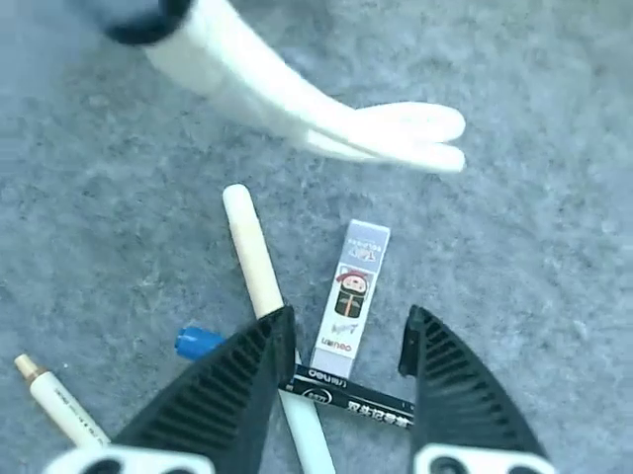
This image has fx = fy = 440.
the eraser near column 355, row 286 distance from viewpoint - 169 millimeters
Distance (the eraser near column 355, row 286, the point at column 62, row 397) - 133 millimeters
Distance (the point at column 409, row 412, the point at column 392, row 407) - 7 millimeters
measured depth of the point at column 422, row 305 - 181 millimeters
distance camera to the point at column 461, row 102 - 183 millimeters
measured depth of the point at column 392, row 407 - 164 millimeters
